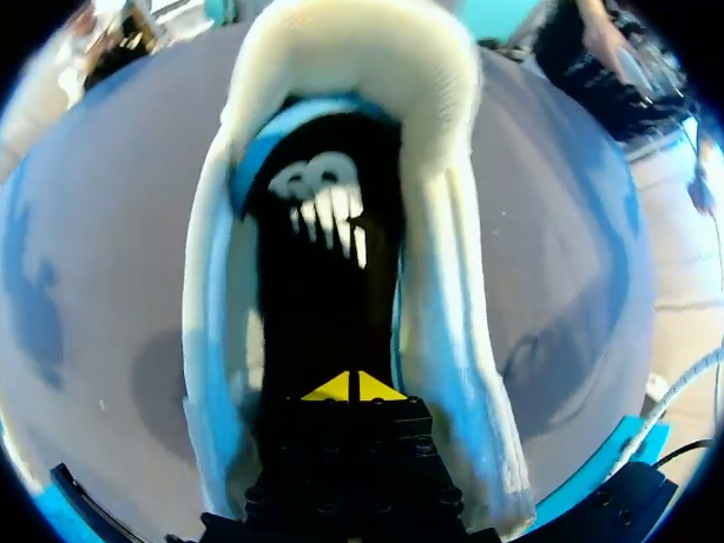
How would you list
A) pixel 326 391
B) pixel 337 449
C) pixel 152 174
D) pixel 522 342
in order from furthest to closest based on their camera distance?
pixel 522 342, pixel 152 174, pixel 326 391, pixel 337 449

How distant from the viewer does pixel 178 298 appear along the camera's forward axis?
118 mm

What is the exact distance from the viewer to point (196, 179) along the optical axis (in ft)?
0.421

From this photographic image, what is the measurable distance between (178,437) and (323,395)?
12.6cm

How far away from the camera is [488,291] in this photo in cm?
15.5

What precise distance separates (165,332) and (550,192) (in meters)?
0.335

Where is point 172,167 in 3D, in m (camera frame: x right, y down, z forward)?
(-0.131, -0.074, 0.125)

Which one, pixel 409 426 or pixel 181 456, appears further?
pixel 181 456

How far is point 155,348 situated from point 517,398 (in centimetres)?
26.2

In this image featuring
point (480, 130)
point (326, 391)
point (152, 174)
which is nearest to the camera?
point (326, 391)

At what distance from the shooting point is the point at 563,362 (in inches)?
6.54

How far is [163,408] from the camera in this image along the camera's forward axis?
0.344 feet

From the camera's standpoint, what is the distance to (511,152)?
0.596ft

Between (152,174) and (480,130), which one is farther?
(480,130)

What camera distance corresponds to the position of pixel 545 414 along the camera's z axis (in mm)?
157

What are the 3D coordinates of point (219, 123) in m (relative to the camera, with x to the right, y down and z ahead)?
(-0.102, -0.109, 0.136)

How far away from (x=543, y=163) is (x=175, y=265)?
330mm

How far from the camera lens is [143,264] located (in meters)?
0.115

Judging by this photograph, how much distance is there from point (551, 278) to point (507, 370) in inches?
3.54

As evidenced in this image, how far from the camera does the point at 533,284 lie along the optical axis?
165 millimetres

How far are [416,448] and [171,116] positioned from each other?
0.851 ft

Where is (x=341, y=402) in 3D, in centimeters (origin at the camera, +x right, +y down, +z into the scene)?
(-0.7, 4.6, 7.9)

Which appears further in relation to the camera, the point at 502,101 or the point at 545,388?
the point at 502,101
